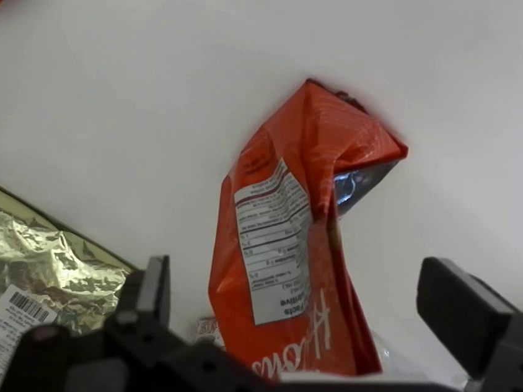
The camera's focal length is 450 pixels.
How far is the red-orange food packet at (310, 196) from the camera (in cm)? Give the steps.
True size ≈ 13.9 cm
Edges: (289, 370), (324, 88)
Size in the image = √((324 - 289)² + (370 - 88)²) = 284 px
Depth = focal length × true size / size in the image = 450 × 13.9 / 284 = 22.0 cm
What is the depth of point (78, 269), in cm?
50.6
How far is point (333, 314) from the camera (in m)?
0.174
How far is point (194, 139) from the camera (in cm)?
31.5
